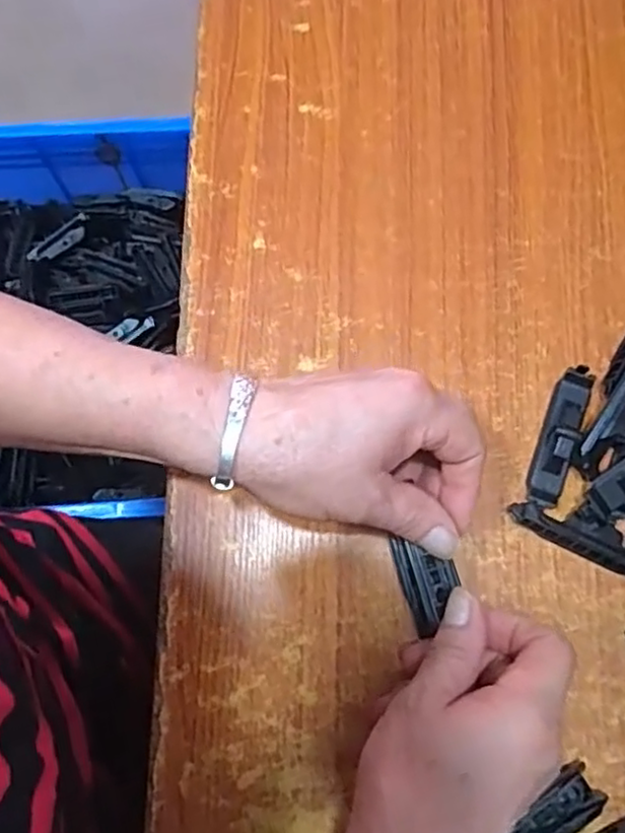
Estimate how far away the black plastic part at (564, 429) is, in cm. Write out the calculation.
Opposite edges: (582, 366), (540, 509)
Physical size ≈ 7.9 cm
Size in pixels = √((582 - 540)² + (509 - 366)²) = 149 px
Focal length ≈ 670 px
Depth = focal length × physical size / size in pixels = 670 × 7.9 / 149 = 35.5 cm
